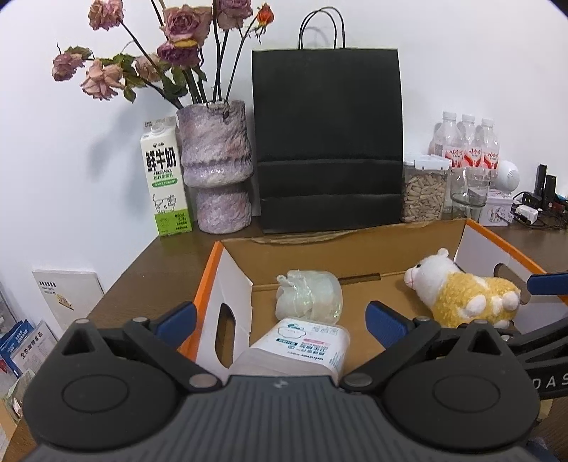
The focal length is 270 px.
For this image, determine the depth of the milk carton at <165, 181>. 18.2 in
For this image, determine the depth of the black paper bag at <327, 142>. 16.3 in
For this image, determine the depth of the yellow-and-white plush toy at <462, 295>. 7.4 in
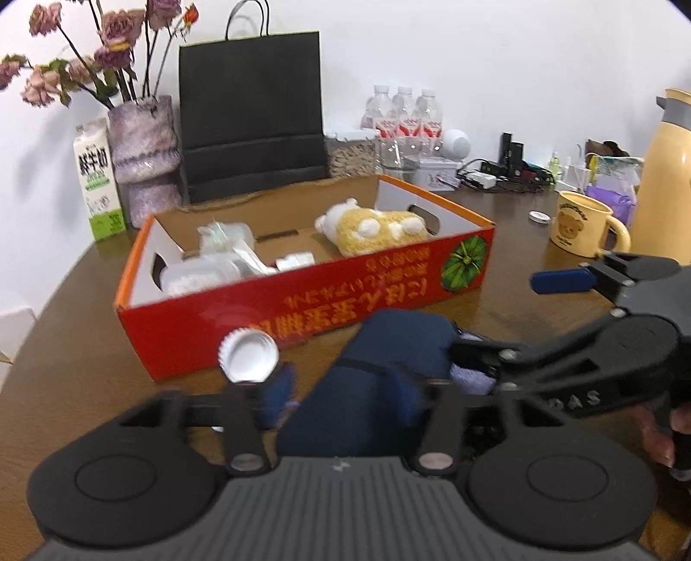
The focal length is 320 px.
For this image, determine the depth of the white bottle cap at <248, 360>. 8.3 in
For this image, determine the depth of the red cardboard box at <302, 298>. 8.9 in
For this image, determine the depth of the point at <601, 254>. 14.2 in
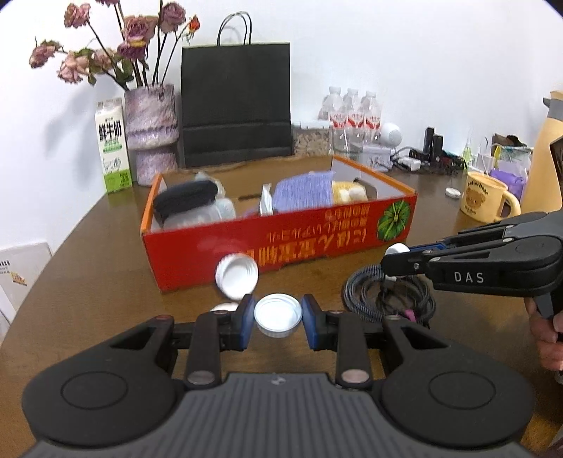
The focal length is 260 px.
For this image, determine the depth of the white cap at <278, 314>. 5.5 in
For this image, determine the depth of the point at <130, 175>. 22.2 in
For this image, determine the depth of the point at <104, 271>. 10.9 in
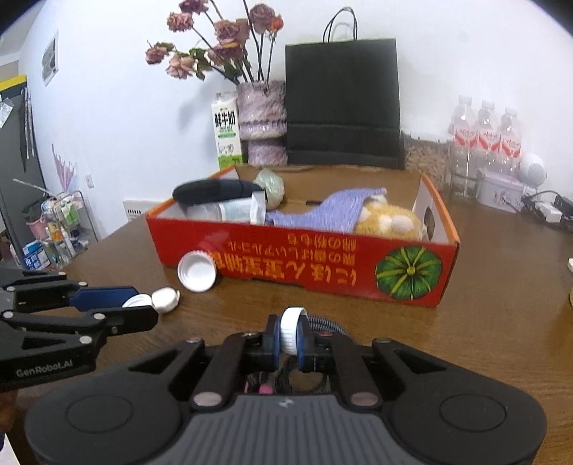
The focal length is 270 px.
For this image, determine the depth of the large cap at <197, 272>. 10.6 in
For this image, determine the depth of the black pouch at <214, 191>. 11.6 in
For this image, determine the depth of the red box at <322, 264>. 9.2 in
